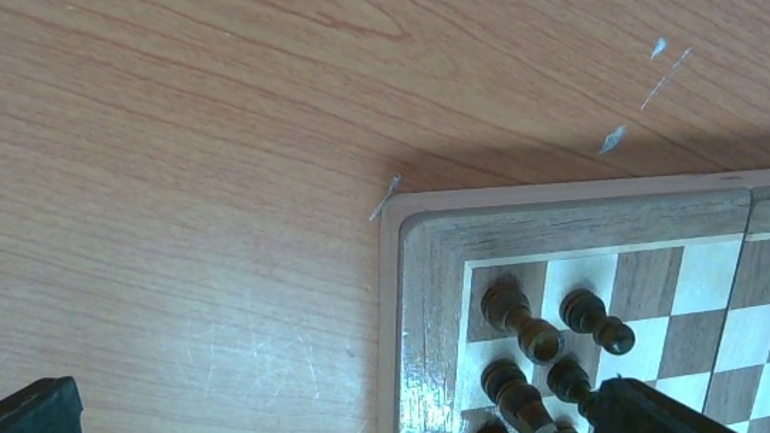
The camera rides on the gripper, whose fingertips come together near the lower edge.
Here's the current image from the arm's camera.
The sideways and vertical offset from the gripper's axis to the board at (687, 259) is 0.138 m to the right and 0.036 m down.
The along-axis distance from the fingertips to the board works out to 0.118 m.
